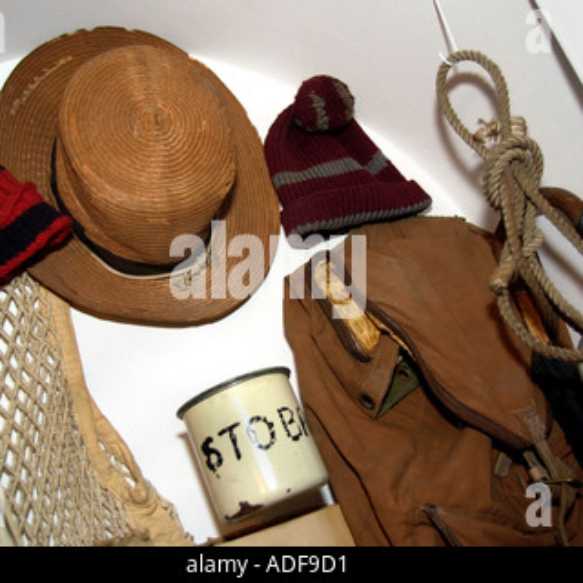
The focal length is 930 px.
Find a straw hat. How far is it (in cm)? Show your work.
Pixel: (139, 177)
Edges: (48, 42), (230, 308)
Size in the image = sqrt((230 - 48)^2 + (308 - 42)^2) = 322 px
True size: about 32.6 cm
Distance = focal length * true size / size in the image = 930 * 32.6 / 322 = 94.2 cm
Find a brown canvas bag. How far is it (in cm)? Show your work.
Pixel: (430, 396)
Edges: (339, 246), (521, 542)
Size in the image = sqrt((521 - 339)^2 + (542 - 246)^2) = 347 px
True size: about 35.3 cm
Distance = focal length * true size / size in the image = 930 * 35.3 / 347 = 94.6 cm
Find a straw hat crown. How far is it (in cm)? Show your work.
Pixel: (143, 152)
Edges: (132, 48), (155, 263)
Size in the image = sqrt((155 - 132)^2 + (263 - 48)^2) = 216 px
True size: about 20.8 cm
Distance = focal length * true size / size in the image = 930 * 20.8 / 216 = 89.6 cm
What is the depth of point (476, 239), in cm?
101.7
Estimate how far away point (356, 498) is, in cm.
95.2
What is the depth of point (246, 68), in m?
1.177
